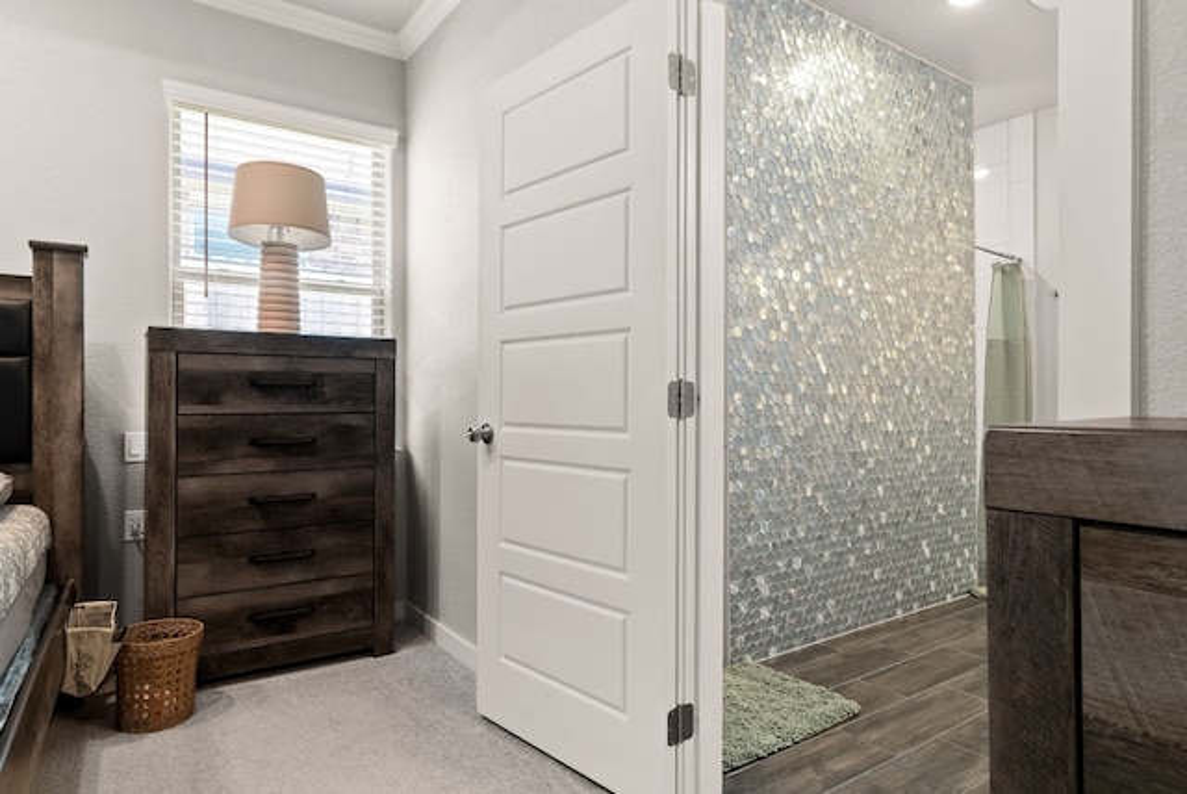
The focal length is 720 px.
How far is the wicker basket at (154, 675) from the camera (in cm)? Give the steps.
Edge pixels: (159, 618), (159, 731)
Physical size ≈ 34.1 cm
Size in pixels = 731 − 618 = 113 px
Depth = focal length × physical size / size in pixels = 720 × 34.1 / 113 = 217.3 cm
